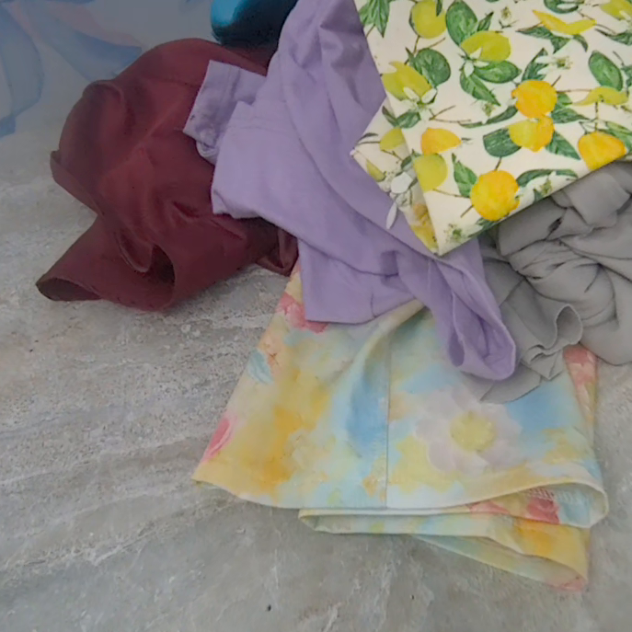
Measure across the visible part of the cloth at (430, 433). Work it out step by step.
True size ≈ 17.7 cm
Edge pixels: (240, 380), (601, 481)
Size in the image = √((601 − 240)² + (481 − 380)²) = 375 px
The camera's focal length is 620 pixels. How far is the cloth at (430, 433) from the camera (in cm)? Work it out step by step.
Depth = focal length × true size ÷ size in the image = 620 × 17.7 ÷ 375 = 29.3 cm
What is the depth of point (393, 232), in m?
0.315
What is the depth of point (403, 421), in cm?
28.4
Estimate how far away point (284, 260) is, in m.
0.373
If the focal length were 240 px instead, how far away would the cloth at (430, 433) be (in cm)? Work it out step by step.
Depth = focal length × true size ÷ size in the image = 240 × 17.7 ÷ 375 = 11.3 cm
